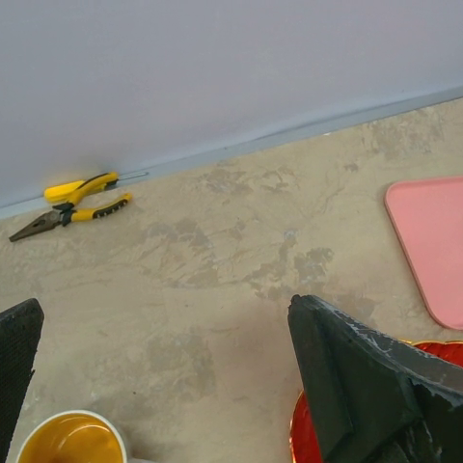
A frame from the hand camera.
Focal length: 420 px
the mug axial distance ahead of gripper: 50 mm
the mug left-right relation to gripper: Left
